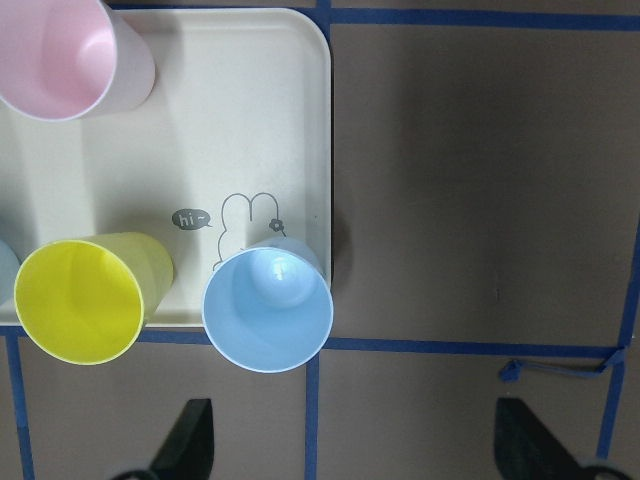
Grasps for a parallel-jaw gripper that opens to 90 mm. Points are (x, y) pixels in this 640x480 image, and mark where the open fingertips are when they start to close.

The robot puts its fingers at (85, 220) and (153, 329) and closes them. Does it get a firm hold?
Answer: Yes

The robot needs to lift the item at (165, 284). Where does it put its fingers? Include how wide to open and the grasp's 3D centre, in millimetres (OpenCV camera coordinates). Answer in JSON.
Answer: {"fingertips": [[81, 221], [161, 326]], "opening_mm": 90, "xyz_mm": [-139, 23, 322]}

